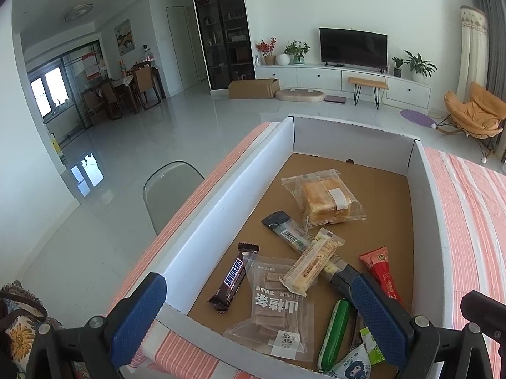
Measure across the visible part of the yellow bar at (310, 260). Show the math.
Actual span ~ 3.4 cm
Endpoints: (301, 254), (322, 269)
Span in the image = sqrt((322 - 301)**2 + (269 - 254)**2) = 26 px
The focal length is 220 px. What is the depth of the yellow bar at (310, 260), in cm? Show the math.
Distance = focal length * actual span / span in the image = 220 * 3.4 / 26 = 28.8 cm
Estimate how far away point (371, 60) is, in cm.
198.3
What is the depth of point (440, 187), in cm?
37.9
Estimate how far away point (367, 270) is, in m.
0.282
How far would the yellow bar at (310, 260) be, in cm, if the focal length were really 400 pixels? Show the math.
Distance = focal length * actual span / span in the image = 400 * 3.4 / 26 = 52.3 cm
